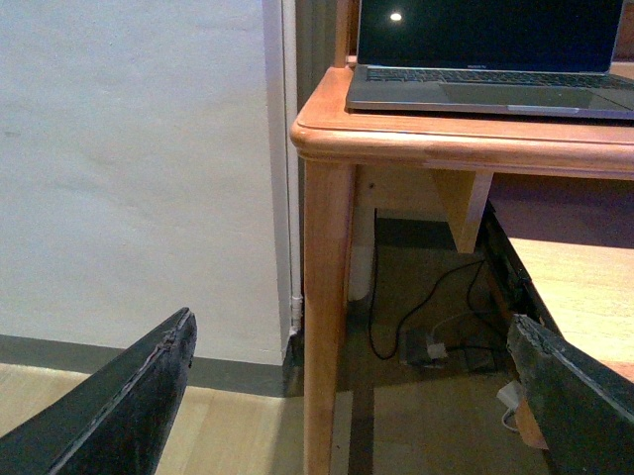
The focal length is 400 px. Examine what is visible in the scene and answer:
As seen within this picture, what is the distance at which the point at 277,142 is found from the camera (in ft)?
2.174

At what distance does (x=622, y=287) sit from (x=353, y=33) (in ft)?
1.486

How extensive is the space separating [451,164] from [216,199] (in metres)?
0.482

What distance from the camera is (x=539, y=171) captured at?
0.288m

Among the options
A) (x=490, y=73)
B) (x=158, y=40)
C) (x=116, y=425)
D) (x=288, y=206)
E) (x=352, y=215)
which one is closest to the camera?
(x=116, y=425)

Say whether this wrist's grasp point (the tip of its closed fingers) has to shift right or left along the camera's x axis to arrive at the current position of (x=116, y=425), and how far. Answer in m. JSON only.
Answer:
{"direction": "left", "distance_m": 0.043}

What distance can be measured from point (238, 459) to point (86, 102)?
29.25 inches

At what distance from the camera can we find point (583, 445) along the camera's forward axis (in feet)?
0.251

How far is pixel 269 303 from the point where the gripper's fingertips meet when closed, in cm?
72.0

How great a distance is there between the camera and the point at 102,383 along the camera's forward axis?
7.1cm

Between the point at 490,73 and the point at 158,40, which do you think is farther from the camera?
the point at 158,40

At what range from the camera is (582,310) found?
0.798 feet

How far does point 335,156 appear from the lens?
0.305 meters

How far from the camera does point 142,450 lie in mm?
77

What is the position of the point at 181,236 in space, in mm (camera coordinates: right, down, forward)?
(-252, -13, 739)

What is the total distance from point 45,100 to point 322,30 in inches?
18.64

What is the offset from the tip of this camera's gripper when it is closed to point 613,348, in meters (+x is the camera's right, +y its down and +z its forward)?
(0.156, 0.037, 0.115)

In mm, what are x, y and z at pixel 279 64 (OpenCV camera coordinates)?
(-58, -284, 628)

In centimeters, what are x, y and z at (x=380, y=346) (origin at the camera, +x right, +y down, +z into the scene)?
(18.4, 29.7, 112.7)

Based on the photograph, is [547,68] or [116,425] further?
[547,68]

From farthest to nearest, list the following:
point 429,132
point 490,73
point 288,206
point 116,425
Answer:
1. point 288,206
2. point 490,73
3. point 429,132
4. point 116,425

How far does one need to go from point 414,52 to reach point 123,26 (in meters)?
0.408

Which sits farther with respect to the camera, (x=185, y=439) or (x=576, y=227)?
(x=185, y=439)

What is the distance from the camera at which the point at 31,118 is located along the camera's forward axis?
2.114 feet

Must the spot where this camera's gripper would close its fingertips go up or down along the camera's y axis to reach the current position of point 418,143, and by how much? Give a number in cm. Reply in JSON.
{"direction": "up", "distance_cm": 9.4}

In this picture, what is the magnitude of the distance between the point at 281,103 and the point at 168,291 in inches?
17.54

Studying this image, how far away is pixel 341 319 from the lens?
1.423 ft
